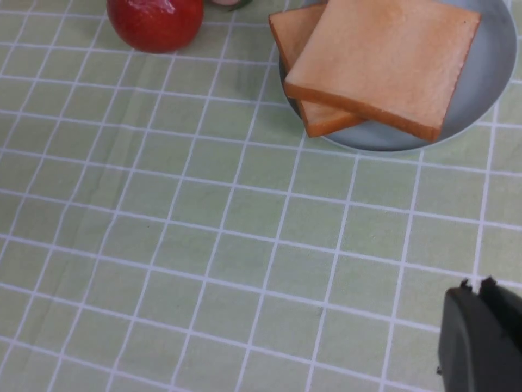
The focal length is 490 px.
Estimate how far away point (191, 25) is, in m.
0.443
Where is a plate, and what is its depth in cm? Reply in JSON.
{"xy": [371, 136], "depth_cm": 39.5}
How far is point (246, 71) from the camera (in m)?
0.452
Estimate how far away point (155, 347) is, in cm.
37.4
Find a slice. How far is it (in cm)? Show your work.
Pixel: (376, 68)
Opposite edges: (312, 32), (458, 78)
Span in the image = √((458 − 312)² + (78 − 32)²) = 153 px
True span ≈ 11.5 cm
Depth = focal length × true span / span in the image = 490 × 11.5 / 153 = 36.8 cm
